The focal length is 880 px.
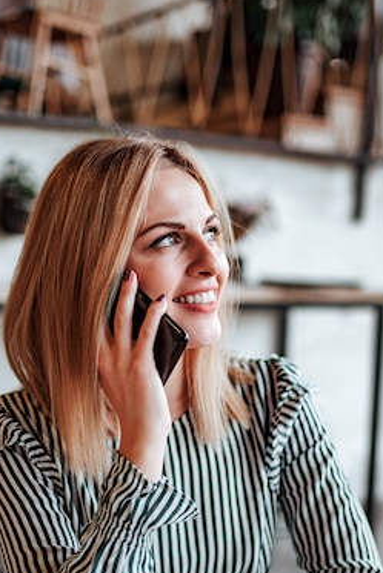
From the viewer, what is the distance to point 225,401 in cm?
132

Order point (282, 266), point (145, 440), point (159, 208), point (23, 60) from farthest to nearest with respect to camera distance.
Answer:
point (23, 60)
point (282, 266)
point (159, 208)
point (145, 440)

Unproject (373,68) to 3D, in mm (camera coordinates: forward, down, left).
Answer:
(4415, -1056, -879)

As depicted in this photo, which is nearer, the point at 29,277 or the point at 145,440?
the point at 145,440

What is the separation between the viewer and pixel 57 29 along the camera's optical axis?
15.5ft

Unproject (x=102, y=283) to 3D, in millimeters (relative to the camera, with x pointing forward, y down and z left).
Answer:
(1195, -4, 121)

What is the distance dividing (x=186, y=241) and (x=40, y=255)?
209mm

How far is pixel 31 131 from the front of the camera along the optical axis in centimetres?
343

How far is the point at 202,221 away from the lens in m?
1.29

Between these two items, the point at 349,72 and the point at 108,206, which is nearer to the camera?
the point at 108,206

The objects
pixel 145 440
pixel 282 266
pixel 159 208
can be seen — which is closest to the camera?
pixel 145 440

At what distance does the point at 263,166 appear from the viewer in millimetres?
4052

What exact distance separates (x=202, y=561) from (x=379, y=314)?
2.53m

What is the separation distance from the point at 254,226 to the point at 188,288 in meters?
2.58

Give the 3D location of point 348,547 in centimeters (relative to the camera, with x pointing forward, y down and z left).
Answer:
(119, 36, -21)

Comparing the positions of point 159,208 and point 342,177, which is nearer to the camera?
point 159,208

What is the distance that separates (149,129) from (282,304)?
88 centimetres

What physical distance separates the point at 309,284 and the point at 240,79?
5.23 feet

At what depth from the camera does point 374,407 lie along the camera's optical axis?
144 inches

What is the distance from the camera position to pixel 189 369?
1308mm

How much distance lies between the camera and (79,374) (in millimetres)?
1205

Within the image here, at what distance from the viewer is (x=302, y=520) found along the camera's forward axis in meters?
1.25

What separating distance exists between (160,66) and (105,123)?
13.4ft
